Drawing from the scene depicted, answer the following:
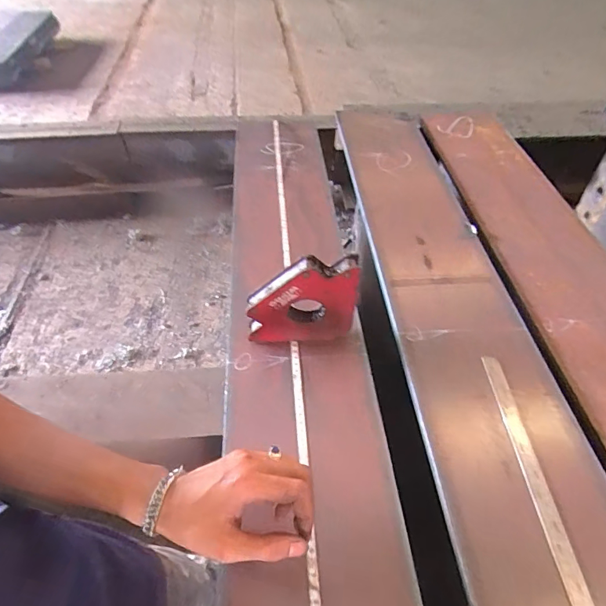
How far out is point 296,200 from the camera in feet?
2.566

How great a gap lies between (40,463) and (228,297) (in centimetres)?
149.7

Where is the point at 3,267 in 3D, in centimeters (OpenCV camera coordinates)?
(-128.0, -15.1, 181.4)

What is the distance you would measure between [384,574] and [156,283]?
1705 millimetres

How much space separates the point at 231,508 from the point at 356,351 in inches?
10.73

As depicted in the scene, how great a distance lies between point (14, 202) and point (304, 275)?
1937mm

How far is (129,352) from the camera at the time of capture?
1.631 metres

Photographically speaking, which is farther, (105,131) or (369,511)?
(105,131)

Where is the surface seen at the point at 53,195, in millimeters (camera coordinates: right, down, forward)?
(-1151, -497, 1953)

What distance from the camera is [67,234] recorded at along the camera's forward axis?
6.233 feet

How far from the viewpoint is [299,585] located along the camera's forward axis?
2.094 ft

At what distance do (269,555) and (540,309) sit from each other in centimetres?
50.7

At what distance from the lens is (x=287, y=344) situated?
563 millimetres

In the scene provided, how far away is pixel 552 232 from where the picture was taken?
701 millimetres

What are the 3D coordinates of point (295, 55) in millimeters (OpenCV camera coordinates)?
(-46, -1515, 2581)

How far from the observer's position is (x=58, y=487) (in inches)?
13.59

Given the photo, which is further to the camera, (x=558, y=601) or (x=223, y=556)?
(x=558, y=601)

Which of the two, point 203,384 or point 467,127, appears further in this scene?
point 203,384

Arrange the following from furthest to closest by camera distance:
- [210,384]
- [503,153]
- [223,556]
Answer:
[210,384] > [503,153] > [223,556]

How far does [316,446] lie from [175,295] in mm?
1502

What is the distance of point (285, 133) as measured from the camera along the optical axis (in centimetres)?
90.4

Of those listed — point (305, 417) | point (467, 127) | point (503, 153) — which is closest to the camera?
point (305, 417)

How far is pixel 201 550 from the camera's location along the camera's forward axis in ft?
1.107
